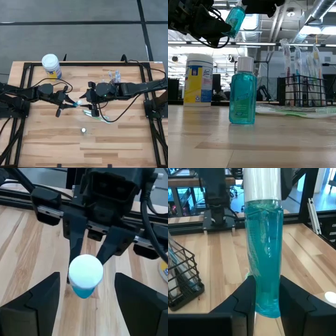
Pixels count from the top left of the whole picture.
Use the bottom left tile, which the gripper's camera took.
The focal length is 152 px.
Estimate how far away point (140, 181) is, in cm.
14.7
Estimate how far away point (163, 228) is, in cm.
17.4
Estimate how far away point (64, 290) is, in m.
0.36
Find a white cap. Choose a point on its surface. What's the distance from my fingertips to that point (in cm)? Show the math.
Where the fingertips would meet: pixel (88, 278), depth ≈ 10.9 cm
White cap: pixel (85, 271), depth ≈ 9.8 cm
Forward = object depth - fingertip depth = 9.8 - 10.9 = -1.1 cm
Right of the fingertips ≈ -0.3 cm
Down from the fingertips ≈ -0.6 cm
Distance = sqrt(forward^2 + right^2 + down^2) = sqrt((-1.1)^2 + (-0.3)^2 + (-0.6)^2) = 1.3 cm
